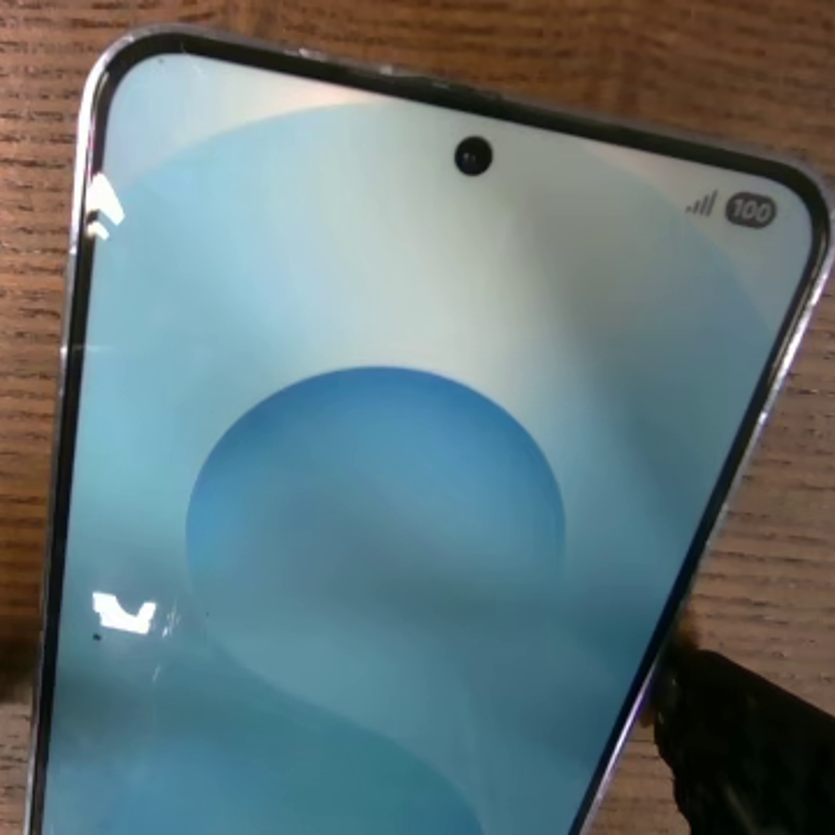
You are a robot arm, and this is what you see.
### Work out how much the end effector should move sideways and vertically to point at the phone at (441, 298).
Jog 0.01 m right and 0.05 m up.

